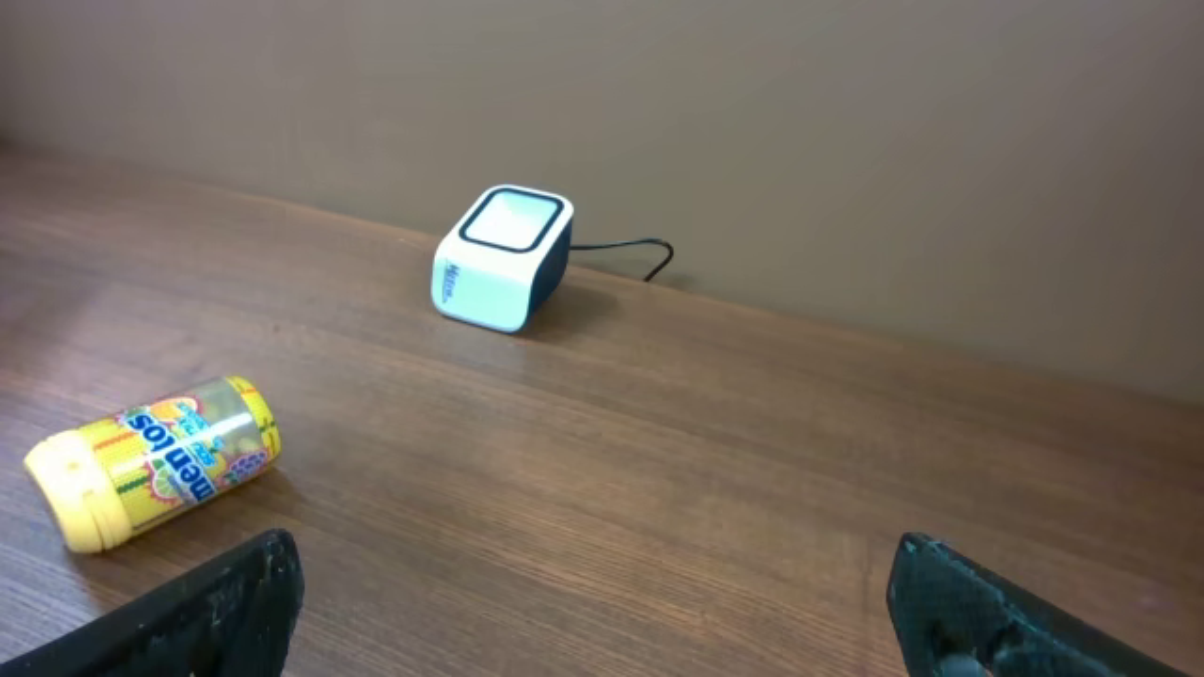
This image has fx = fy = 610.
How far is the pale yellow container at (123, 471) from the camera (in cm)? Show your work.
Actual size ≈ 5.4 cm
Opposite edges: (133, 408), (184, 509)
Size in pixels = sqrt((184 - 133)^2 + (509 - 408)^2) = 113 px
Depth = focal length * actual size / size in pixels = 610 * 5.4 / 113 = 29.2 cm
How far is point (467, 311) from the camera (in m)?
0.510
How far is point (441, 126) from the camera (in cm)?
64.1
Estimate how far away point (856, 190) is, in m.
0.546
